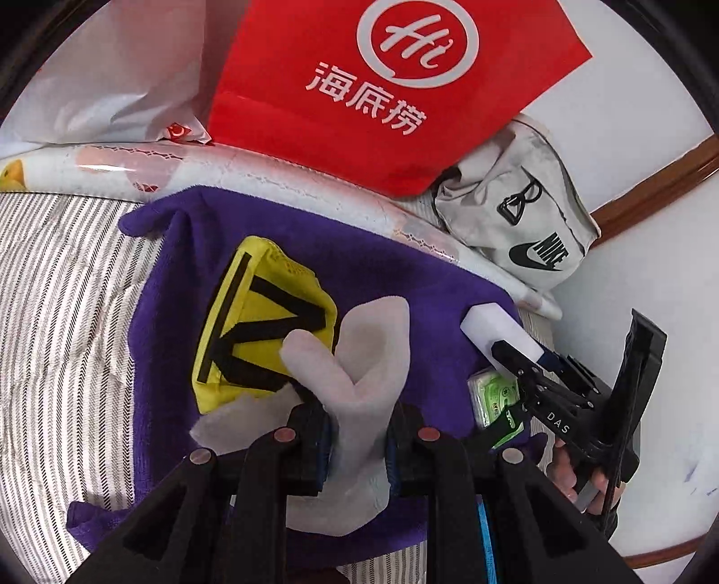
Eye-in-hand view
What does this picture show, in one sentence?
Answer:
It shows a black gripper holding a whitish piece of fabric over a purple towel, with assorted household items and bags around it.
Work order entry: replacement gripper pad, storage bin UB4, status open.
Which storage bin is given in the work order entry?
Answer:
The storage bin given is UB4.
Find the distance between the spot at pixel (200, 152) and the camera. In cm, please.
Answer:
The spot at pixel (200, 152) appears at a camera distance of 14.0 centimetres.
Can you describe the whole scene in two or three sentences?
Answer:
A black gripper holds a soft whitish piece of fabric above a purple towel laid on a striped, quilted surface. A yellow cloth item with black markings, a white block and a small green and clear packet are also on or beside the towel. Behind them are a long patterned roll, a red bag with white lettering and a pale Nike bag or cap, while a hand holds another black device at the right.
